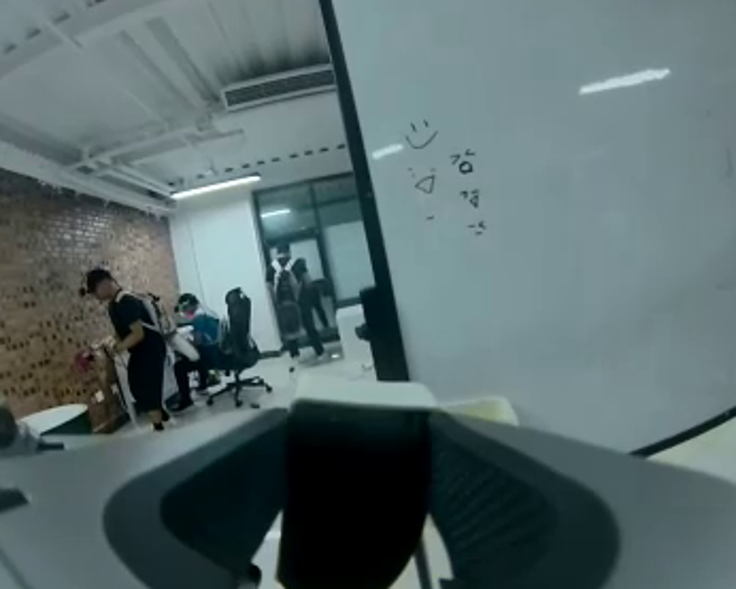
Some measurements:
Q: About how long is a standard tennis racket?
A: A standard adult tennis racket is about 27 inches, or 69 centimetres, long.
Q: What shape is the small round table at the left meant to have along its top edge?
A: Its top looks rounded, like a circle or oval seen from the side.
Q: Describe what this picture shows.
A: A tilted view past a dark and grey gripper shows a whiteboard with small doodles on the right and several people, some wearing backpacks, in a room with a brick-patterned wall on the left.
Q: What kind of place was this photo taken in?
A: It was taken indoors, in what looks like an office or workshop room.
Q: how about the spot at pixel (588, 368), is it farther than 0.6 metres from the camera
A: no
Q: Does the spot at pixel (330, 122) or the spot located at (354, 505) sit farther from the camera?
A: the spot at pixel (330, 122)
